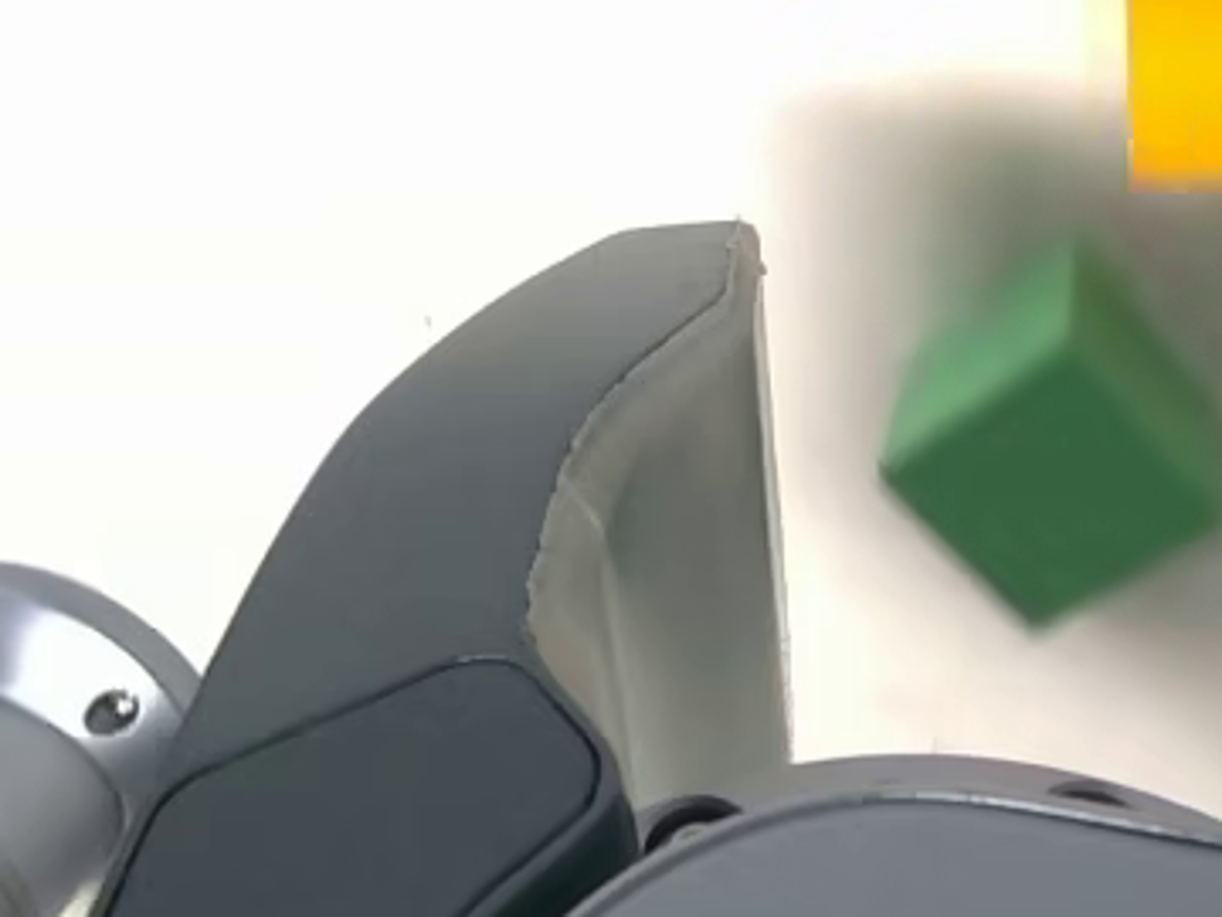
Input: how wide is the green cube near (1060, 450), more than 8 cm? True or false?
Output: false
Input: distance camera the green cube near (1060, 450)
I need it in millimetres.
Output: Somewhere near 203 mm.
